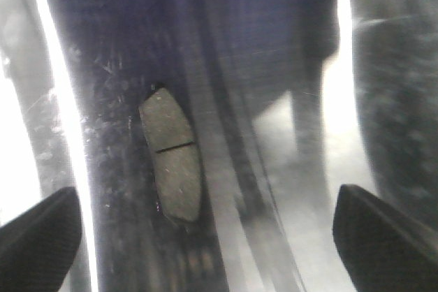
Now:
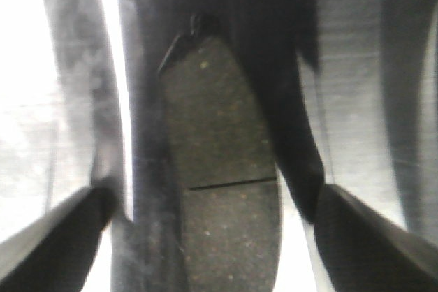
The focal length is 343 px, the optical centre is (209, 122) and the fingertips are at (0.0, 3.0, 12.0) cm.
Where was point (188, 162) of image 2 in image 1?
[155, 138]
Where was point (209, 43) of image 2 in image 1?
[159, 90]
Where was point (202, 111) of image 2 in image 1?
[159, 116]
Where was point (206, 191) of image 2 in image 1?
[164, 151]
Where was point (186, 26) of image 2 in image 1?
[150, 88]
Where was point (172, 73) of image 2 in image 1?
[146, 102]
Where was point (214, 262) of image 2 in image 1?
[172, 184]
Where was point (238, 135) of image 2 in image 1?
[175, 124]
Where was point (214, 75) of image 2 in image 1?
[163, 101]
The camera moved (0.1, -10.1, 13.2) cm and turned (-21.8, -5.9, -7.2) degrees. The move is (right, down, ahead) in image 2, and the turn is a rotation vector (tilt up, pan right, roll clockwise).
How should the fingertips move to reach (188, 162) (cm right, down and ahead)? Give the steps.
In image 1: (155, 138)
Lens distortion: small
With the camera's turn undone = (155, 138) rotated by (21.8, 5.9, 7.2) degrees = (196, -1)
Parallax in y = -1 − 162 = -163 px
Pixels from centre = -1 − 122 = -123 px
Depth = (focal length × move down − pixels from centre × move ahead) ÷ parallax = (343 × (-10.1) − (-123) × 13.2) ÷ (-163) = (-3464.3 − (-1623.6)) ÷ (-163) = -1840.7 ÷ (-163) = 11.3 cm
Right of the camera = (x − centre x) × depth ÷ focal length = (188 − 209) × 11.3 ÷ 343 = -0.7 cm
Down from the camera = (y − centre y) × depth ÷ focal length = (162 − 122) × 11.3 ÷ 343 = 1.3 cm
From the fingertips = (right, down, depth) − fingertips = (-0.7, 1.3, 11.3) − (0.0, 3.0, 12.0) = (-0.7, -1.7, -0.7) cm
Would the fingertips close on that exact spot? no
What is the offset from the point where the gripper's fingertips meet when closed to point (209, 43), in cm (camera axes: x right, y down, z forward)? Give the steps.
In image 1: (159, 90)
Lens distortion: small
With the camera's turn undone = (159, 90) rotated by (21.8, 5.9, 7.2) degrees = (205, -57)
Parallax in y = -57 − 43 = -100 px
Pixels from centre = -57 − 122 = -179 px
Depth = (focal length × move down − pixels from centre × move ahead) ÷ parallax = (343 × (-10.1) − (-179) × 13.2) ÷ (-100) = (-3464.3 − (-2362.8)) ÷ (-100) = -1101.5 ÷ (-100) = 11.0 cm
Right of the camera = (x − centre x) × depth ÷ focal length = (209 − 209) × 11.0 ÷ 343 = 0.0 cm
Down from the camera = (y − centre y) × depth ÷ focal length = (43 − 122) × 11.0 ÷ 343 = -2.5 cm
From the fingertips = (right, down, depth) − fingertips = (0.0, -2.5, 11.0) − (0.0, 3.0, 12.0) = (0.0, -5.5, -1.0) cm
Would the fingertips close on that exact spot? no
